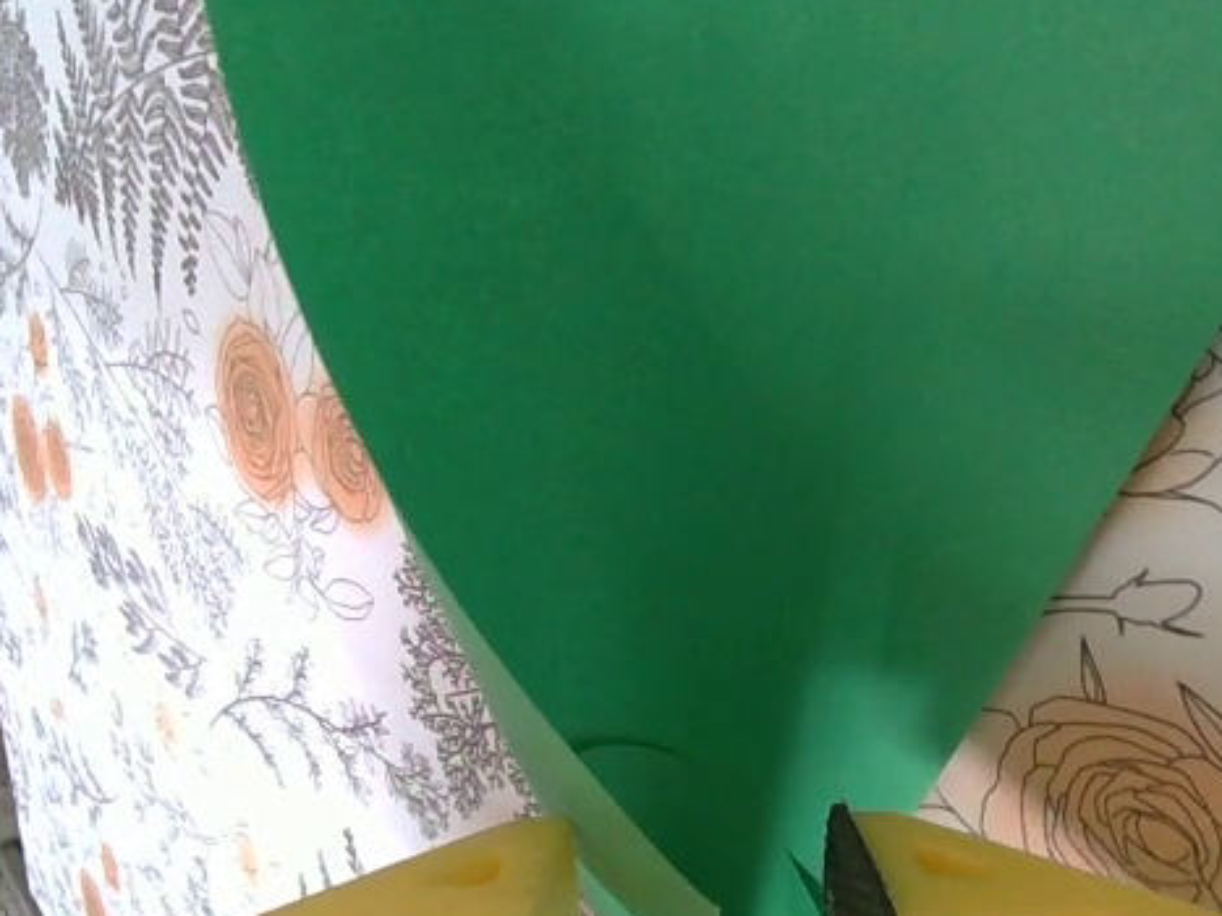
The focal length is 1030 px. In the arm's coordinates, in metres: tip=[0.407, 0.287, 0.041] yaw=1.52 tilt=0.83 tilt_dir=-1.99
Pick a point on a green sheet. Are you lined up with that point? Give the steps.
Green sheet: at (773, 221)
Spot straight below the gripper: (874, 768)
Offset right in the image ≈ -0.009 m
Offset up in the image ≈ 0.058 m
Image right, in the arm's axes = (cos(yaw), sin(yaw)) = (cos(1.52), sin(1.52)) = (0.051, 0.999)
Image up, in the arm's axes = (-sin(yaw), cos(yaw)) = (-0.999, 0.051)
Move = offset right * image right + offset up * image up = -0.009 * (0.051, 0.999) + 0.058 * (-0.999, 0.051) = (-0.058, -0.006) m
Goal = tip + move = (0.407, 0.287) + (-0.058, -0.006) = (0.349, 0.281) m
Distance to move = sqrt((-0.058)^2 + (-0.006)^2) = 0.058 m
Lined up (within 0.02 m)? 0.058 >= 0.02, so no
